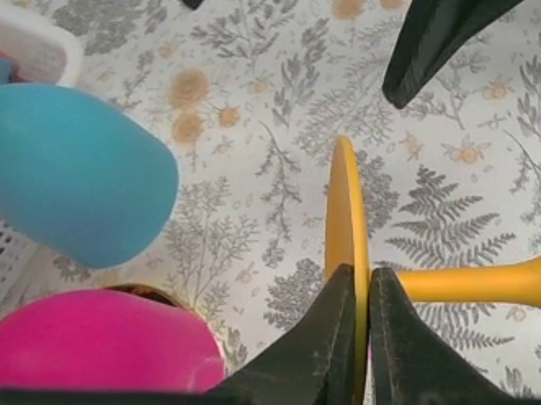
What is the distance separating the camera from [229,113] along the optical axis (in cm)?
55.9

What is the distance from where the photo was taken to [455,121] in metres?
0.476

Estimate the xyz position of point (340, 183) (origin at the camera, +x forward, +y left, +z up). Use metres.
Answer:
(0.161, -0.018, 0.005)

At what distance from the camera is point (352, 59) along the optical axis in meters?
0.533

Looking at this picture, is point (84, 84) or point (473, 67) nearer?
point (473, 67)

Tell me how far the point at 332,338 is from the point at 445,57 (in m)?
0.117

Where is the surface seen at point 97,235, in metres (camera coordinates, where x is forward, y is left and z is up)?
(0.343, 0.087, -0.017)

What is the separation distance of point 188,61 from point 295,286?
24.5 cm

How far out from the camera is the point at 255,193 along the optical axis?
51.9 cm

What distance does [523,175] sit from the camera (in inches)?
17.32

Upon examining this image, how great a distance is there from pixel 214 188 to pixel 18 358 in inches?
11.95

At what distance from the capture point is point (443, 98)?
487 millimetres

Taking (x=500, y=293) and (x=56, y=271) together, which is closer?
(x=500, y=293)

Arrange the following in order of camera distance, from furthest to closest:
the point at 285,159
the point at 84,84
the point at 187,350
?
the point at 84,84 → the point at 285,159 → the point at 187,350

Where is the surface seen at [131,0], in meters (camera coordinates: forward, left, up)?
(0.656, 0.135, 0.201)

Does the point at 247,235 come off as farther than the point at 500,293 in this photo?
Yes

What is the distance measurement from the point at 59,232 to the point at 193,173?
0.721ft

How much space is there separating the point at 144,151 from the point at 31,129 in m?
0.063

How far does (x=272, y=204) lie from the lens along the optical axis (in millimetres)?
509

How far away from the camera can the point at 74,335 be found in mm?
256

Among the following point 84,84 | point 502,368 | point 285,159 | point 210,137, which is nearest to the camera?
point 502,368

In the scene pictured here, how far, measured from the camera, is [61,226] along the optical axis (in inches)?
13.01

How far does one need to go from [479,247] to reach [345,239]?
0.314 m
